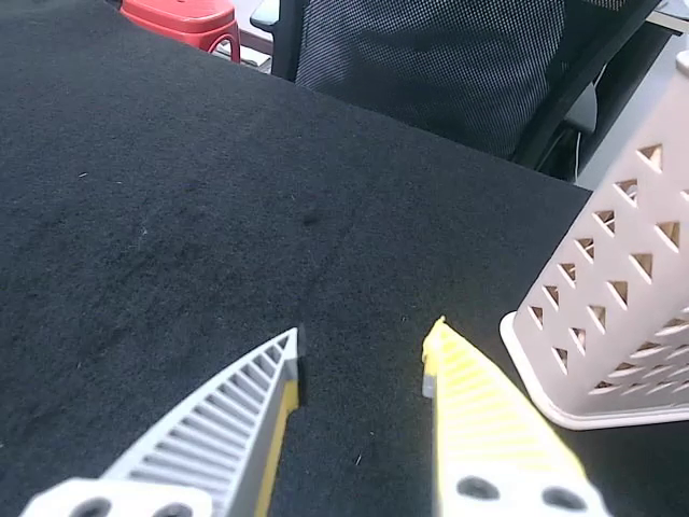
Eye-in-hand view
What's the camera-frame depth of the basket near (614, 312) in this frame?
That's 0.184 m.
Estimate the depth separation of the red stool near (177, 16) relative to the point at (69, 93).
1.068 m behind.
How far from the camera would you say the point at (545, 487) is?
Roughly 0.075 m from the viewpoint.
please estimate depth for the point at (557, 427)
Maybe 0.235 m.
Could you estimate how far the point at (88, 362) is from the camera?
I'd say 0.214 m.
